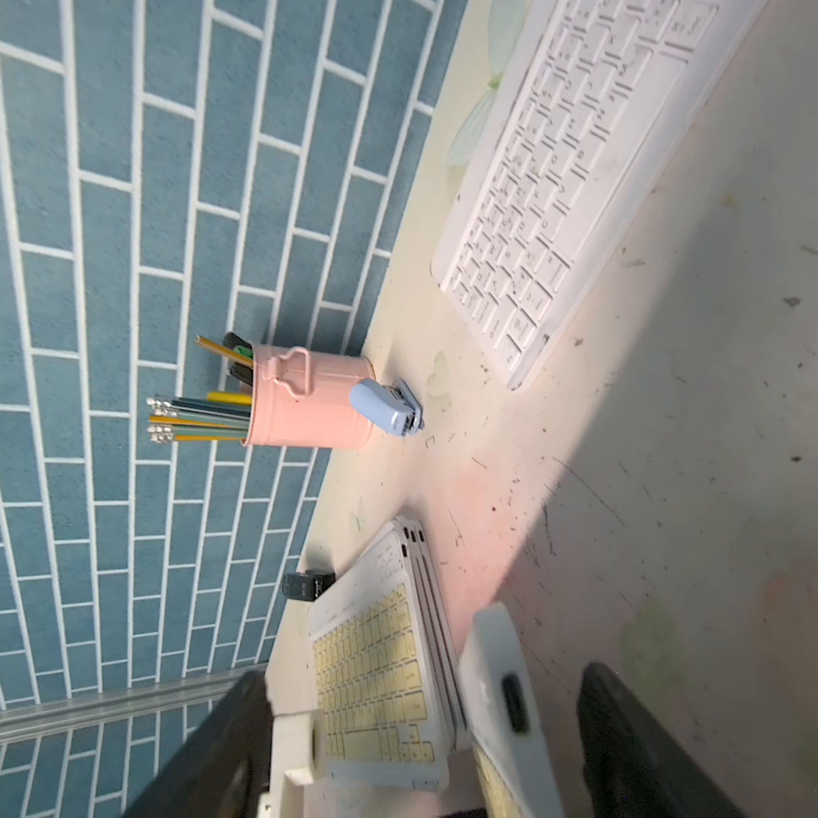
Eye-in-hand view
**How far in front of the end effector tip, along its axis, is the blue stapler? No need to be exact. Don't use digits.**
Twenty-seven centimetres.

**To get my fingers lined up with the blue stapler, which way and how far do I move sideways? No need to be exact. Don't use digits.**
Left two centimetres.

